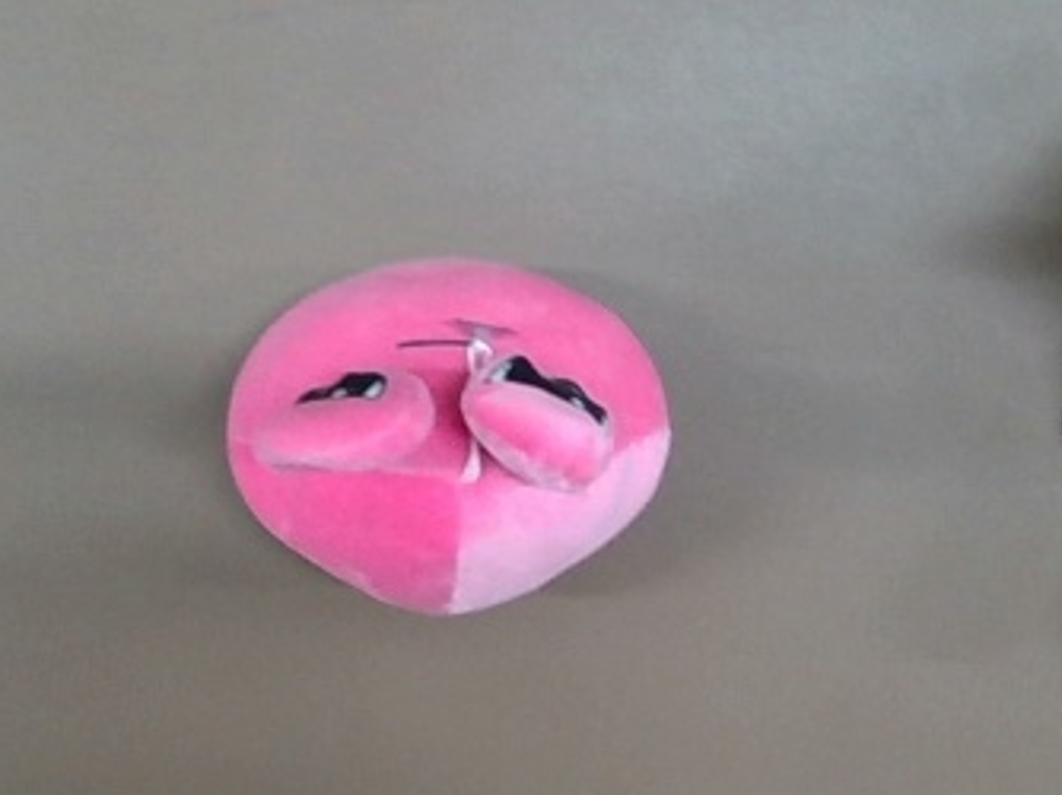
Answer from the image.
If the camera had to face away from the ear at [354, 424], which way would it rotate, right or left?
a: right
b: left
a
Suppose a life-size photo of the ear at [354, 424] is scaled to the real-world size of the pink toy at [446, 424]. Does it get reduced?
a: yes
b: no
b
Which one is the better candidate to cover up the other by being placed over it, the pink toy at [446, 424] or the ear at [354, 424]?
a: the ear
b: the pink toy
b
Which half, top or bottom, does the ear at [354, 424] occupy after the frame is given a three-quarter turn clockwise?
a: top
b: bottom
b
